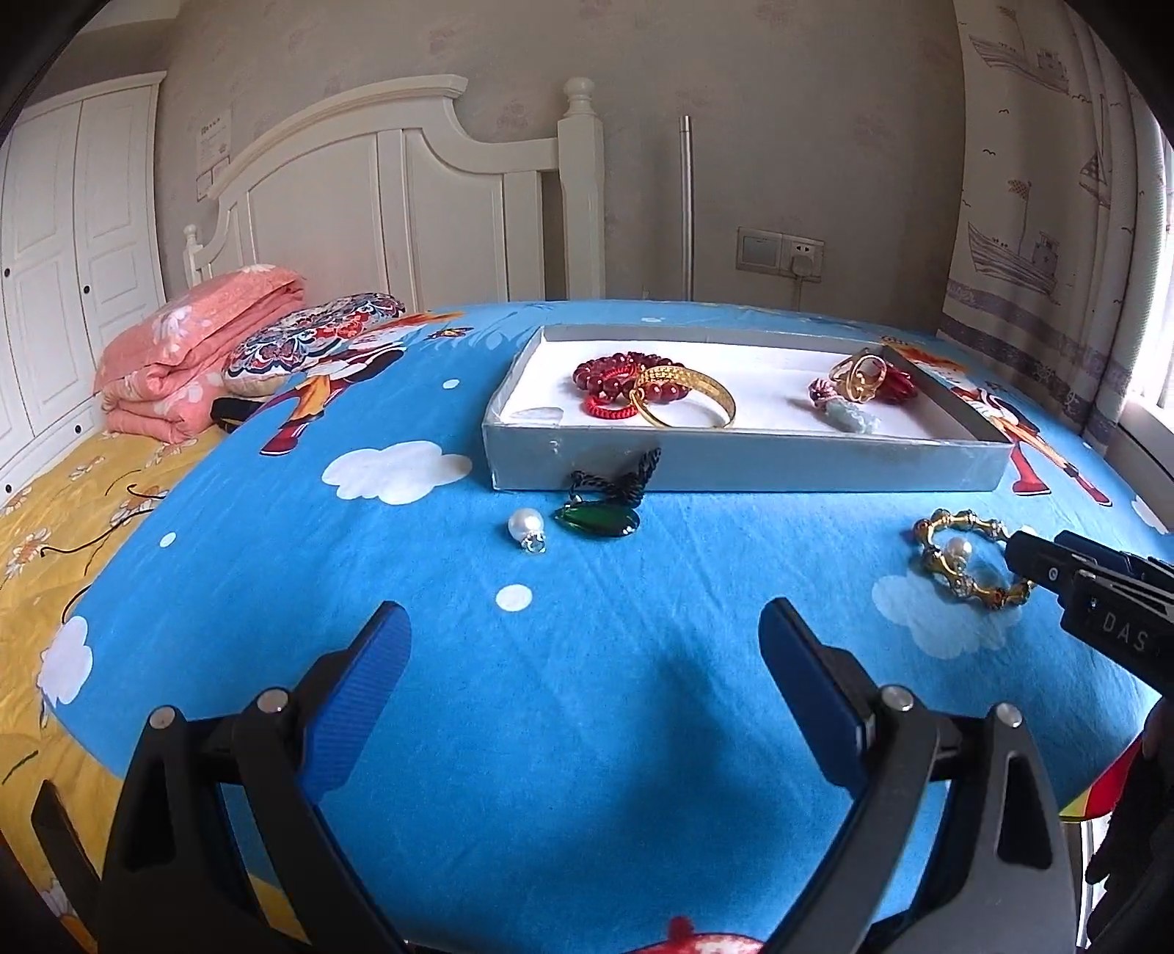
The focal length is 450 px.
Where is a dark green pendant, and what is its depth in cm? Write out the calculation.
Pixel: (593, 518)
Endpoints: (554, 516), (639, 521)
Apparent size = √((639 − 554)² + (521 − 516)²) = 85 px
Actual size ≈ 3.5 cm
Distance = focal length × actual size ÷ apparent size = 450 × 3.5 ÷ 85 = 18.5 cm
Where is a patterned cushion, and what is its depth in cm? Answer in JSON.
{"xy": [295, 343], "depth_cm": 59.6}
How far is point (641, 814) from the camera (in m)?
0.091
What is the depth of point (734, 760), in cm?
10.1
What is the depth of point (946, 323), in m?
0.520
